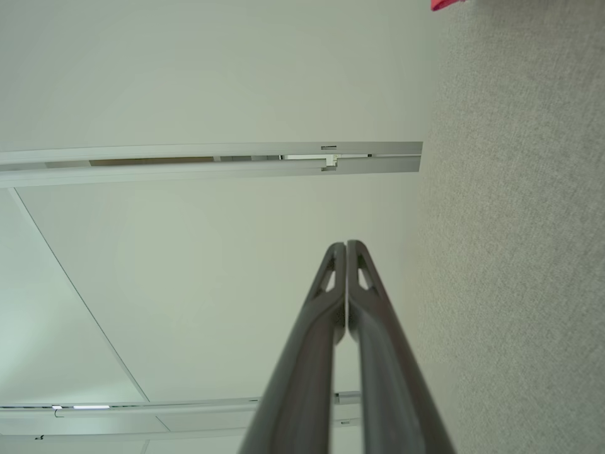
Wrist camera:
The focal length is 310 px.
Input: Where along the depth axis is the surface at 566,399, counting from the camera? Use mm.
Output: 149 mm
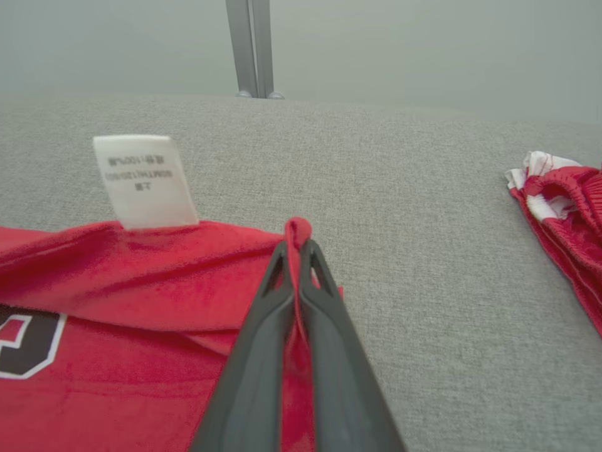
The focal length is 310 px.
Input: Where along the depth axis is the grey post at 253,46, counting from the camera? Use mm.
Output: 578 mm
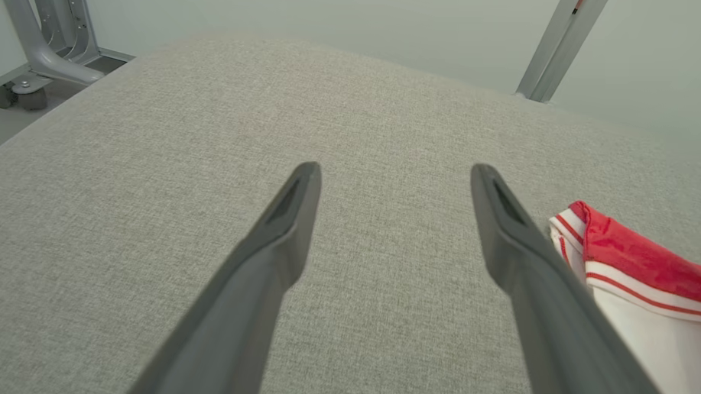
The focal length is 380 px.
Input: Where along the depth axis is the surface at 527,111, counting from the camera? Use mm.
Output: 411 mm
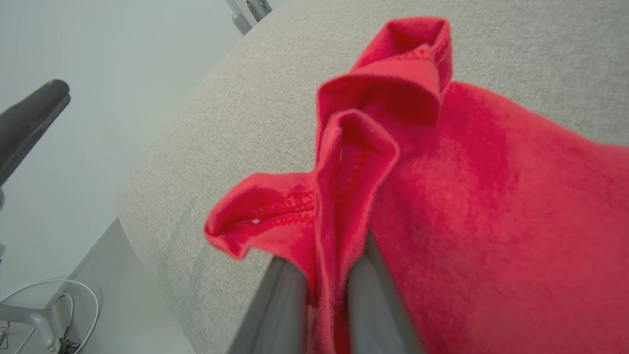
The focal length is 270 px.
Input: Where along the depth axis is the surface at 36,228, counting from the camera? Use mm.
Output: 746 mm
